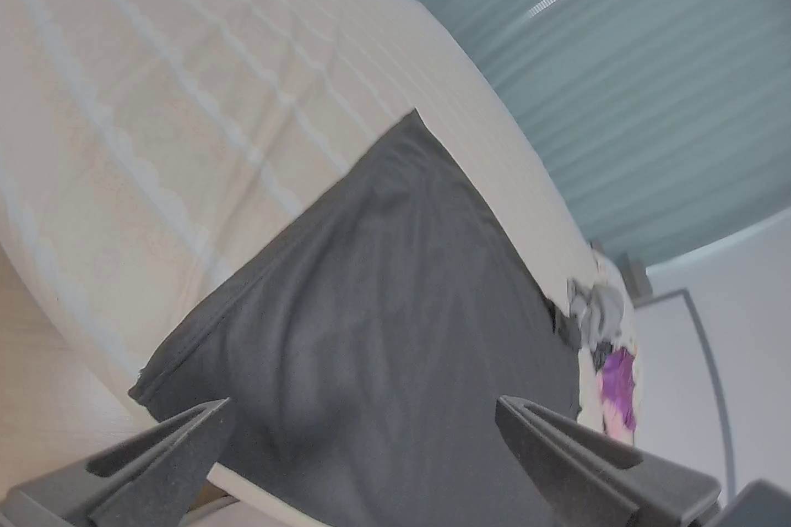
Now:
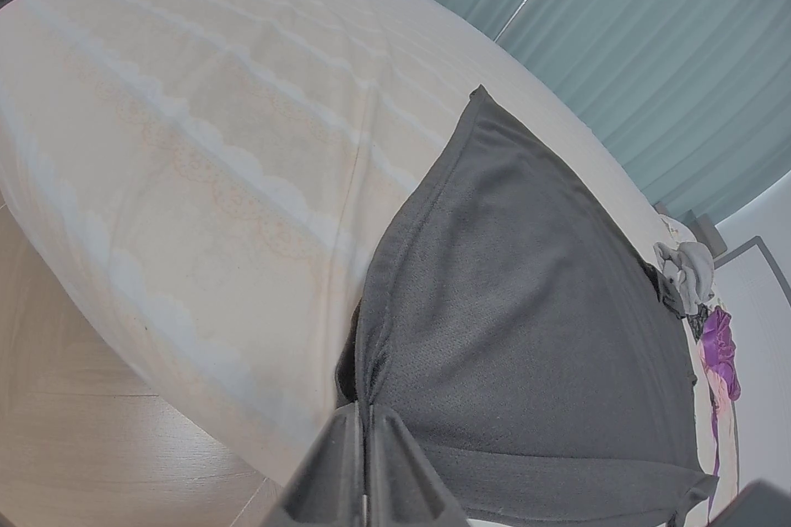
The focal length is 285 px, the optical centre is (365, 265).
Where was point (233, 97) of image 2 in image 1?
[153, 107]
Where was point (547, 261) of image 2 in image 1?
[412, 287]
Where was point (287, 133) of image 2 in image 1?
[190, 148]
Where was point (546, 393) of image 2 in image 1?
[370, 399]
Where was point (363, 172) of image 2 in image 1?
[248, 190]
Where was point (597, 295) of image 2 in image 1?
[464, 323]
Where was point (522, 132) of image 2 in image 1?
[440, 160]
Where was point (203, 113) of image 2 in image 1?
[124, 123]
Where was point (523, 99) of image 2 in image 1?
[467, 124]
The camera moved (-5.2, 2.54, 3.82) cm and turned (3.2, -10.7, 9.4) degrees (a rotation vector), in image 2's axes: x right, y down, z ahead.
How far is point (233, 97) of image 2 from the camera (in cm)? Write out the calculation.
Same point in image 1: (153, 107)
Lens distortion: too large to triangulate
Depth by eye ≈ 15.2 cm
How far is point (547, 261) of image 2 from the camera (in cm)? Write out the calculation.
Same point in image 1: (412, 287)
Lens distortion: too large to triangulate
Depth by eye ≈ 20.2 cm
